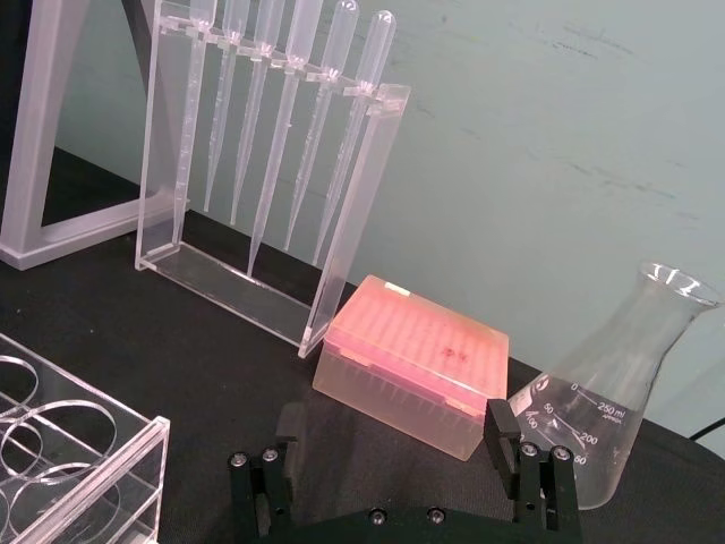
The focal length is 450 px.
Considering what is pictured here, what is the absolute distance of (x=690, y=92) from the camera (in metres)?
0.514

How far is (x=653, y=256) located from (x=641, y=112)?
19.3 cm

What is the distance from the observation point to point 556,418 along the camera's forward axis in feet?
0.892

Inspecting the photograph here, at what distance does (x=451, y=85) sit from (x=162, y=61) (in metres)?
0.426

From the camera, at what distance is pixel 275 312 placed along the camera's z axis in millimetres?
351

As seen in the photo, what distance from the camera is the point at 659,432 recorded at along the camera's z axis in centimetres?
37.9

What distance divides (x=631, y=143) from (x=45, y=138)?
2.004 feet

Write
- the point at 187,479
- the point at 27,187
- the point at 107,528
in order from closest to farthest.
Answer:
the point at 107,528 → the point at 187,479 → the point at 27,187

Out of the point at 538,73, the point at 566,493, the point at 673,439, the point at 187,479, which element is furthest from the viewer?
the point at 538,73

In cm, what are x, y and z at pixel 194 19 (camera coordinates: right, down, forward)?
(-10.4, -15.8, 27.6)

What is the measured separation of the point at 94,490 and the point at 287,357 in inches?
7.58

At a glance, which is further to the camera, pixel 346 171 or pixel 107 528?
pixel 346 171

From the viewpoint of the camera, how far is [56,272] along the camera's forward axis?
32.0 centimetres

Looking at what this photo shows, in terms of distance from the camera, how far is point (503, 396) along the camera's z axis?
268mm

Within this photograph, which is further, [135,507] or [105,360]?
[105,360]

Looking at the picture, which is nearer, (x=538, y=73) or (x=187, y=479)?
(x=187, y=479)

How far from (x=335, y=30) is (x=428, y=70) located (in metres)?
0.405

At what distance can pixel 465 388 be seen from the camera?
10.53 inches

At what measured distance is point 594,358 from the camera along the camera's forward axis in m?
0.264

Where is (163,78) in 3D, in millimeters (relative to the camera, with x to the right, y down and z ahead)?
(-128, -126, 286)

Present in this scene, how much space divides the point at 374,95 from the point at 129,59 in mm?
694

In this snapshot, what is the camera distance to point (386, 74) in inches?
24.81

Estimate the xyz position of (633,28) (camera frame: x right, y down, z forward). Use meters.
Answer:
(0.312, -0.280, 0.507)
